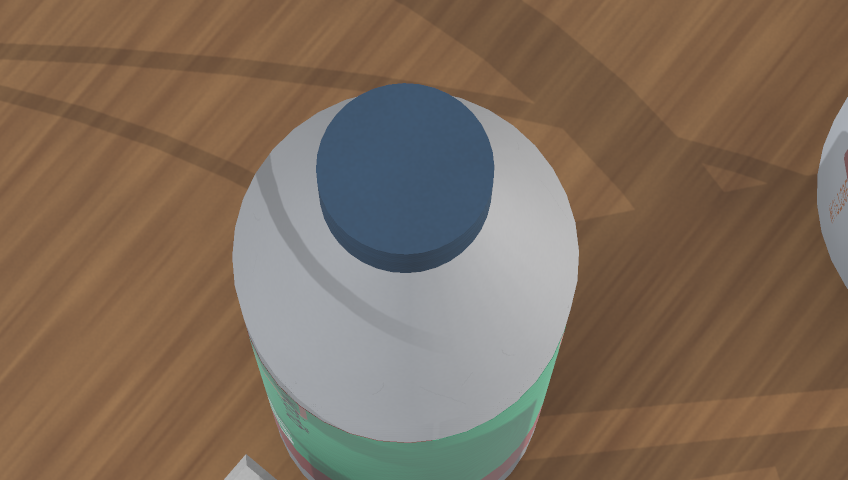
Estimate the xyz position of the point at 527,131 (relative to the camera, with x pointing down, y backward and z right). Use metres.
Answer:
(-0.028, -0.592, 0.026)

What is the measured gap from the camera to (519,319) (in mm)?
429

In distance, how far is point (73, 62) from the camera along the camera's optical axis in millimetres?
596

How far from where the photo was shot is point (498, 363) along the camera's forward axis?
43.2 centimetres

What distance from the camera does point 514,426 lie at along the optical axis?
1.609 feet

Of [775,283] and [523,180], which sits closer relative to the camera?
[523,180]

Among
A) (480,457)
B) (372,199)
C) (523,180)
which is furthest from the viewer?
(480,457)

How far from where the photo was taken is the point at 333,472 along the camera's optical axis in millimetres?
518

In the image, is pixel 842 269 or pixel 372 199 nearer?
pixel 372 199

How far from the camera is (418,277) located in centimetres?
40.7

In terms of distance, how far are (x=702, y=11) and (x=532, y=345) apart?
190mm

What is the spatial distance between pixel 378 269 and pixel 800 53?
225 millimetres

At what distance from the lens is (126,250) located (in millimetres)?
584

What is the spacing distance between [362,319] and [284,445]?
160 mm

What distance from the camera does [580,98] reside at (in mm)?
595

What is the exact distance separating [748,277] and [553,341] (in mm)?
153

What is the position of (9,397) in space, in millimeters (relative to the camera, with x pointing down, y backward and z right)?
(39, -574, -103)

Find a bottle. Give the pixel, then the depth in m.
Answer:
(405, 287), 0.409 m
